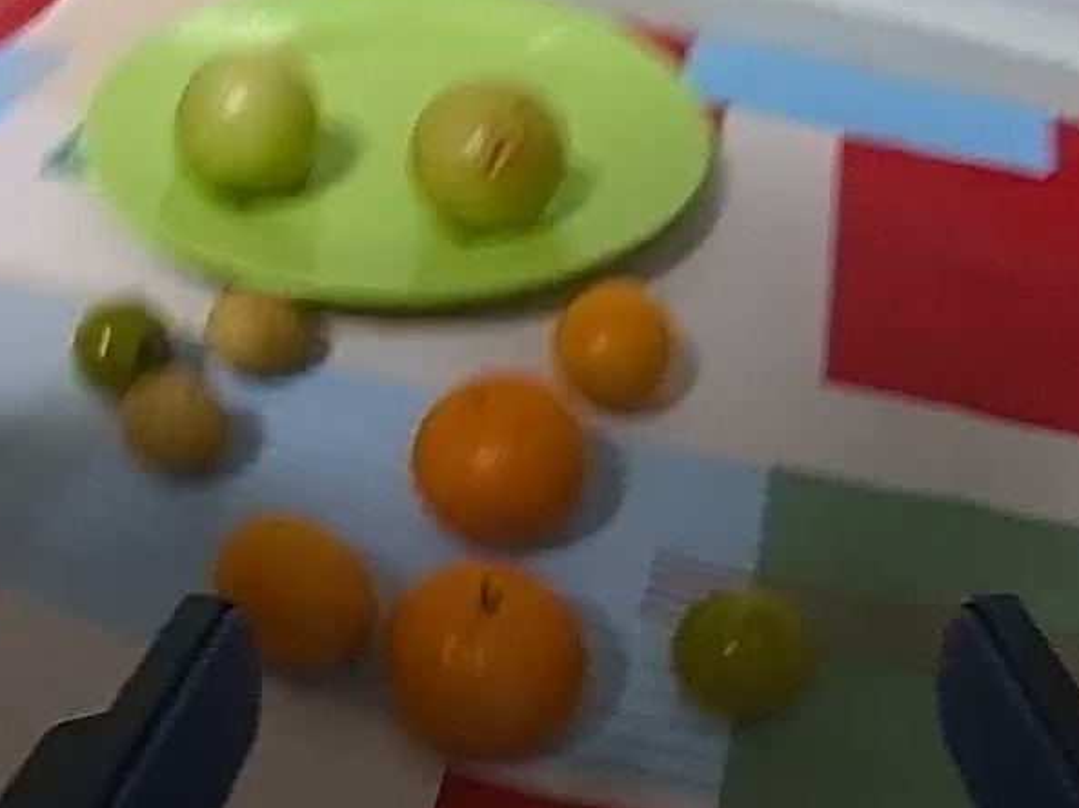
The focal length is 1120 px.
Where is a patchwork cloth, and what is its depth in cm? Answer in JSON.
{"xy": [1039, 232], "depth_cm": 40.6}
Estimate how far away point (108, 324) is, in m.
0.28
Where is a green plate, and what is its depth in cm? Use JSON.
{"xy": [639, 131], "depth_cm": 40.1}
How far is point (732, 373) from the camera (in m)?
0.33
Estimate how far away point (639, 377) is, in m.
0.29
